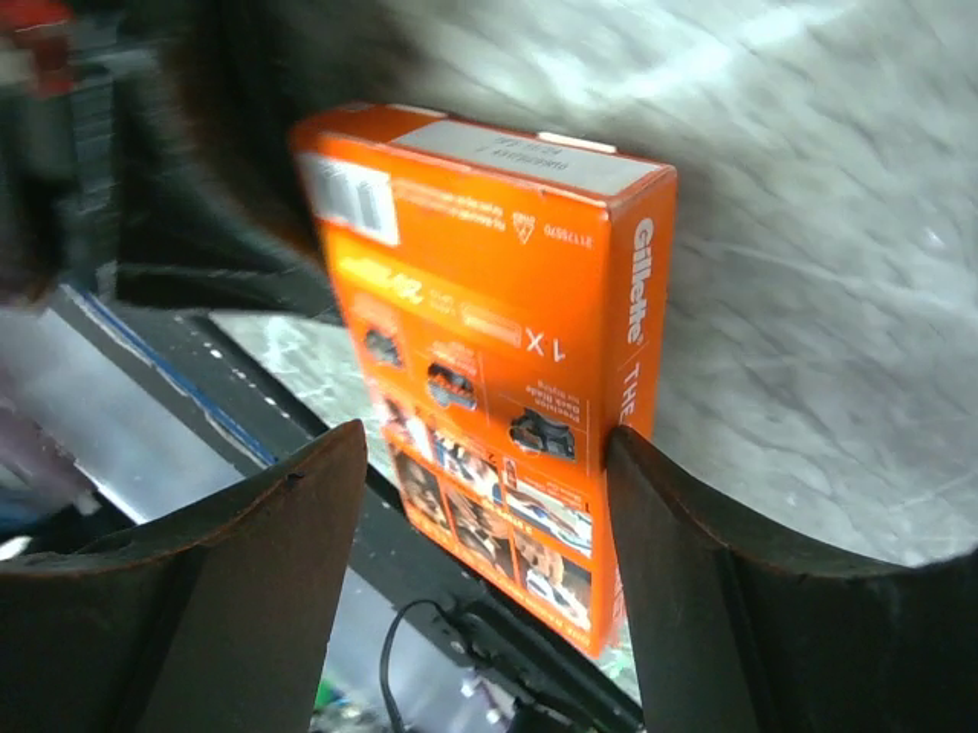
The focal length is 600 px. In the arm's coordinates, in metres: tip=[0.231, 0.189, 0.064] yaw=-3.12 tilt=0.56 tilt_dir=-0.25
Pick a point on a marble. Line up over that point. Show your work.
Marble: pixel (813, 121)
Spot straight below the gripper: (502, 410)
Gap right in the picture ~ 0.048 m
Gap up in the picture ~ 0.071 m
Picture right, in the arm's axes = (cos(yaw), sin(yaw)) = (cos(-3.12), sin(-3.12)) = (-1.000, -0.022)
Picture up, in the arm's axes = (-sin(yaw), cos(yaw)) = (0.022, -1.000)
Move = gap right * picture right + gap up * picture up = 0.048 * (-1.000, -0.022) + 0.071 * (0.022, -1.000) = (-0.046, -0.072) m
New position = tip + move = (0.231, 0.189) + (-0.046, -0.072) = (0.185, 0.117) m
Distance to move = sqrt((-0.046)**2 + (-0.072)**2) = 0.085 m
Lined up before the move (within 0.02 m)? 0.085 >= 0.02, so no
